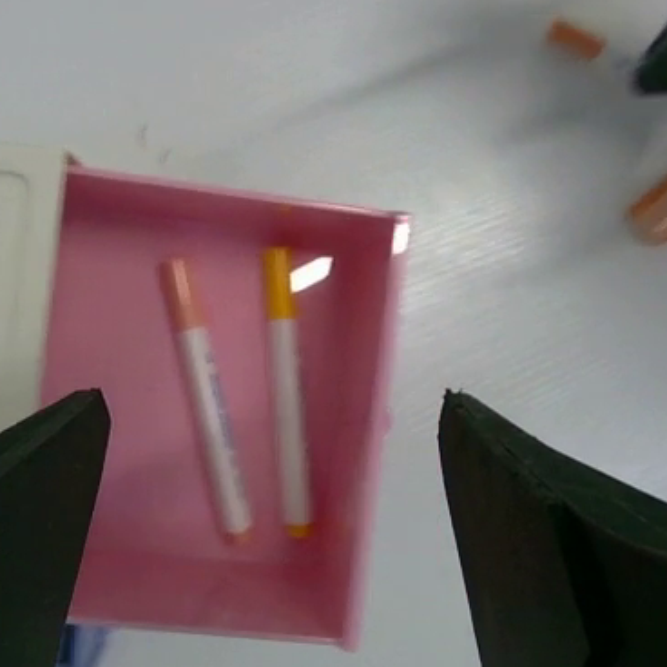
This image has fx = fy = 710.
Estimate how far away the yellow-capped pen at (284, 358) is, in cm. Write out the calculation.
Actual size ≈ 12.1 cm
Opposite edges: (276, 248), (299, 537)
Apparent size = √((299 - 276)² + (537 - 248)²) = 290 px
Distance from the camera = focal length · actual size / apparent size = 710 · 12.1 / 290 = 29.6 cm
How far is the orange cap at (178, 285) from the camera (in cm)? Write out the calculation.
Actual size ≈ 3.0 cm
Opposite edges: (172, 259), (190, 329)
Apparent size = √((190 - 172)² + (329 - 259)²) = 72 px
Distance from the camera = focal length · actual size / apparent size = 710 · 3.0 / 72 = 29.6 cm
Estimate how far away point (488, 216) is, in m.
0.398
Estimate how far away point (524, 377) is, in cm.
39.7
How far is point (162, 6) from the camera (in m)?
0.388
